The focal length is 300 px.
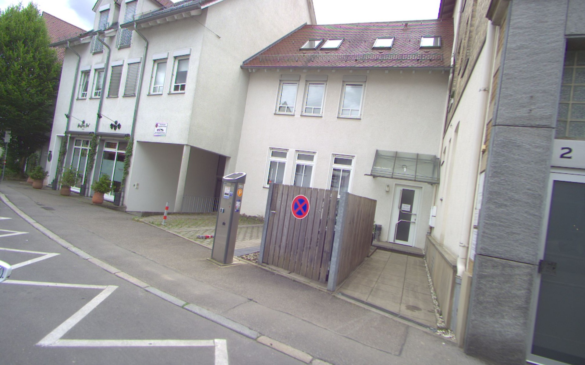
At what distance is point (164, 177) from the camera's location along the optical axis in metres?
14.5

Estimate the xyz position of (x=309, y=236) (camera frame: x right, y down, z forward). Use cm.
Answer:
(27, 76, 523)

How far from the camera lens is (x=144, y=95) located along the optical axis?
13065mm

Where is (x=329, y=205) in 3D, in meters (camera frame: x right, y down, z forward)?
(0.61, 0.24, 5.09)

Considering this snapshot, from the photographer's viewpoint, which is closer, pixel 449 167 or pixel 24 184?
pixel 449 167

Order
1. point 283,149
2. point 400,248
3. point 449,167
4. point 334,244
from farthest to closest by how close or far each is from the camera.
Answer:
point 283,149, point 400,248, point 449,167, point 334,244

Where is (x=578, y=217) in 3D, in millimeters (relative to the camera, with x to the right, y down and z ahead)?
(3196, 285, 3381)

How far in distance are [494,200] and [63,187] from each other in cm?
1646

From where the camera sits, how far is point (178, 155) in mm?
14953

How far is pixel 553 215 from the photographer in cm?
346

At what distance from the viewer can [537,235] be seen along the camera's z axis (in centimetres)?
321

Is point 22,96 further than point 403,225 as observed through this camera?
Yes

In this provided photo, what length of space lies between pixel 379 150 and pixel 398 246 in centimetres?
361

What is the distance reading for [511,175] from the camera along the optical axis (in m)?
3.34

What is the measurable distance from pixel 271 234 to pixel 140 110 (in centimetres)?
1038

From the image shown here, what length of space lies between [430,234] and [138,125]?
41.4 ft

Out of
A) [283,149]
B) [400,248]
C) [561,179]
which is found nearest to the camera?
[561,179]

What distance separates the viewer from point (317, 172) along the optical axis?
498 inches

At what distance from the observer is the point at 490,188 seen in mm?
3409

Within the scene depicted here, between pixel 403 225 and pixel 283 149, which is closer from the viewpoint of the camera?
pixel 403 225

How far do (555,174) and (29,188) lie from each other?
2032 centimetres

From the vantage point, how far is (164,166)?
14325mm

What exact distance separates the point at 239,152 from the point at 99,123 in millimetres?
7173
